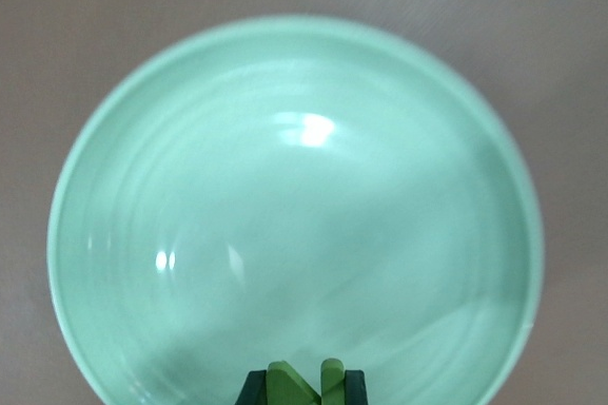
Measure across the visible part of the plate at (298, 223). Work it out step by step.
Real size: about 19.3 cm
Edges: (49, 233), (541, 221)
Size in the image = sqrt((541 - 49)^2 + (233 - 221)^2) = 492 px
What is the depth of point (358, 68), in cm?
15.5
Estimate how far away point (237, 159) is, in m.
0.174
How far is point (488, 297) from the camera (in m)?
0.180
